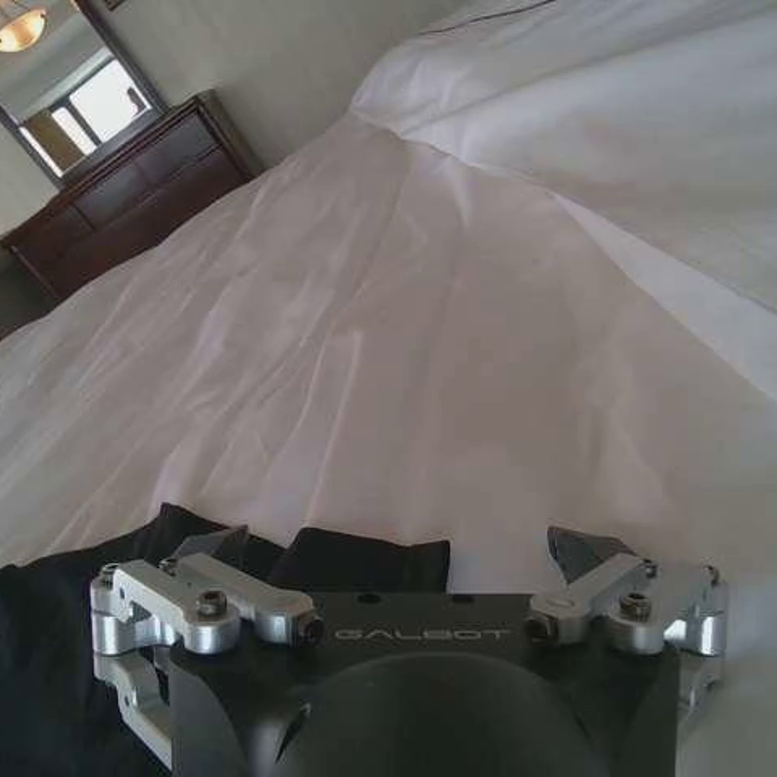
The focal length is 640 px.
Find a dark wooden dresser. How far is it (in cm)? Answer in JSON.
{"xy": [188, 157], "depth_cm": 282.4}
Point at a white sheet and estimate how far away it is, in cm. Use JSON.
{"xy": [386, 343], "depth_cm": 36.0}
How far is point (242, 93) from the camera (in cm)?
314.2
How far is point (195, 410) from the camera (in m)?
0.489
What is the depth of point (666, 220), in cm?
24.2
